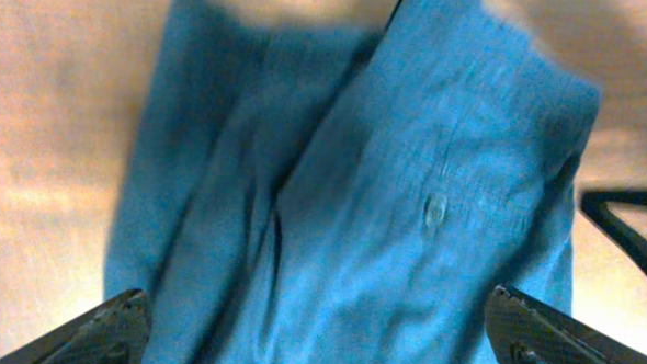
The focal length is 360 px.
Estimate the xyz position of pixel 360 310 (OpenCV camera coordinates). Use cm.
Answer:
(2.2, 7.8, 21.5)

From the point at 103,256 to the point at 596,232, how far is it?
13.68 inches

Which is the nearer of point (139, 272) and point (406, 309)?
point (139, 272)

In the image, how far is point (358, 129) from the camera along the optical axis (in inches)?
8.84

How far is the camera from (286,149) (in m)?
0.211

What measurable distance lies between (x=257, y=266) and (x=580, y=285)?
25.1 cm

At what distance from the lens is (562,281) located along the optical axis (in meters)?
0.264

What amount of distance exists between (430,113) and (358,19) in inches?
3.11

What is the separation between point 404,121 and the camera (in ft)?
0.771

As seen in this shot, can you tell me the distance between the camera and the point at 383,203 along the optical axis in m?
0.226

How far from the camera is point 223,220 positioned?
195mm

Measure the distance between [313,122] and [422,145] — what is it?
0.251 ft

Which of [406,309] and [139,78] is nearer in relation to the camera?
[139,78]

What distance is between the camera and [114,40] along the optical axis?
0.186 meters

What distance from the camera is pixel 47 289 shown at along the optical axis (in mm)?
167

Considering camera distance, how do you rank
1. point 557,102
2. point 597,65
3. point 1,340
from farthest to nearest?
point 597,65, point 557,102, point 1,340

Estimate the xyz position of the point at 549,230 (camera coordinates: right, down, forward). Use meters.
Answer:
(0.165, 0.036, 0.260)

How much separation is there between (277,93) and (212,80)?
1.50 inches

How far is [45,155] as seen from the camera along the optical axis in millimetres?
171

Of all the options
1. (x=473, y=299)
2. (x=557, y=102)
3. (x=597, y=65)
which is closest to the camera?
(x=473, y=299)

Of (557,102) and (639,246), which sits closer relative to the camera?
(639,246)

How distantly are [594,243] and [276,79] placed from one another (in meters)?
0.278

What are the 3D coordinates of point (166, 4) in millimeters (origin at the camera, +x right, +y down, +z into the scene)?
(-88, -99, 196)
